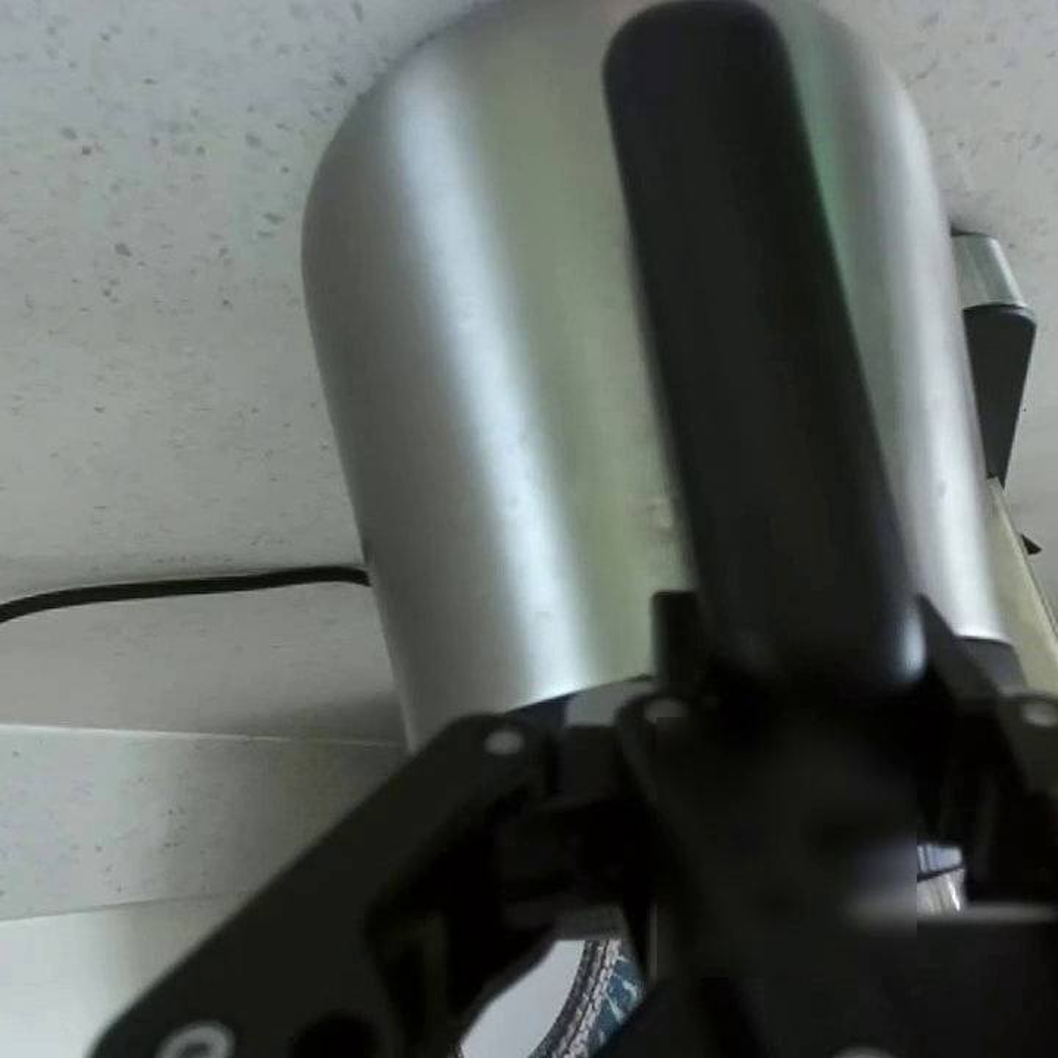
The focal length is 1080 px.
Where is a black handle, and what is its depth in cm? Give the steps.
Pixel: (753, 338)
Endpoints: (654, 380), (856, 333)
Span in pixels = sqrt((856 - 654)**2 + (380 - 333)**2) = 207 px
Real span ~ 2.9 cm
Depth = focal length * real span / span in pixels = 1080 * 2.9 / 207 = 15.1 cm
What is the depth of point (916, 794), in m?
0.143
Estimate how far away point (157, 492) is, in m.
0.387
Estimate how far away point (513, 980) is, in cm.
11.9
